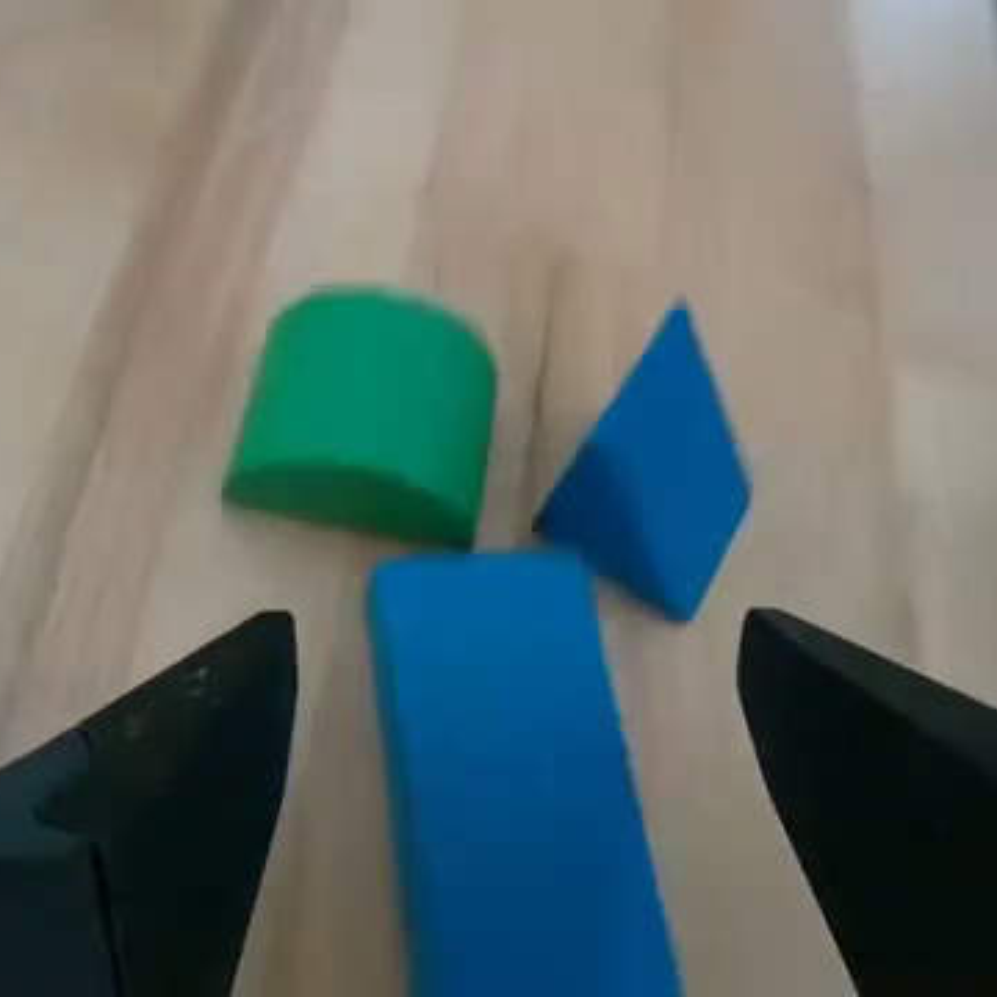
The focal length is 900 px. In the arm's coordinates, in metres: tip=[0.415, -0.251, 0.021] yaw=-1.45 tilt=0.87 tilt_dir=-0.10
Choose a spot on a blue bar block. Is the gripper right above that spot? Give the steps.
Blue bar block: pixel (535, 915)
Where the gripper would land: (499, 675)
Error right in the image ≈ 0.004 m
Error up in the image ≈ -0.028 m
Image right, in the arm's axes = (cos(yaw), sin(yaw)) = (cos(-1.45), sin(-1.45)) = (0.121, -0.993)
Image up, in the arm's axes = (-sin(yaw), cos(yaw)) = (0.993, 0.121)
Move = error right × image right + error up × image up = 0.004 × (0.121, -0.993) + (-0.028) × (0.993, 0.121) = (-0.027, -0.007) m
Target = tip + move = (0.415, -0.251) + (-0.027, -0.007) = (0.388, -0.258) m
Length of the move = √((-0.027)² + (-0.007)²) = 0.028 m
Lined up (within 0.02 m)? 0.028 ≥ 0.02, so no
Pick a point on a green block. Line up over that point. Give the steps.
Green block: pixel (369, 419)
Where the gripper would land: (499, 675)
Error right in the image ≈ -0.018 m
Error up in the image ≈ 0.033 m
Image right, in the arm's axes = (cos(yaw), sin(yaw)) = (cos(-1.45), sin(-1.45)) = (0.121, -0.993)
Image up, in the arm's axes = (-sin(yaw), cos(yaw)) = (0.993, 0.121)
Move = error right × image right + error up × image up = -0.018 × (0.121, -0.993) + 0.033 × (0.993, 0.121) = (0.031, 0.022) m
Target = tip + move = (0.415, -0.251) + (0.031, 0.022) = (0.446, -0.229) m
Length of the move = √(0.031² + 0.022²) = 0.038 m
Lined up to begin with (within 0.02 m)? 0.038 ≥ 0.02, so no
